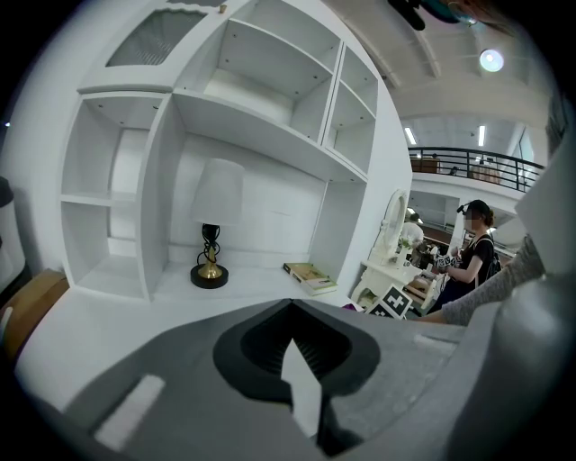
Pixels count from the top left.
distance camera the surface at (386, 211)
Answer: 123 centimeters
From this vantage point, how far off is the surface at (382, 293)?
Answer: 101 centimeters
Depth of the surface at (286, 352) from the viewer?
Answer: 25 centimeters
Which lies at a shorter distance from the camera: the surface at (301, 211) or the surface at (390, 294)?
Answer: The surface at (390, 294)
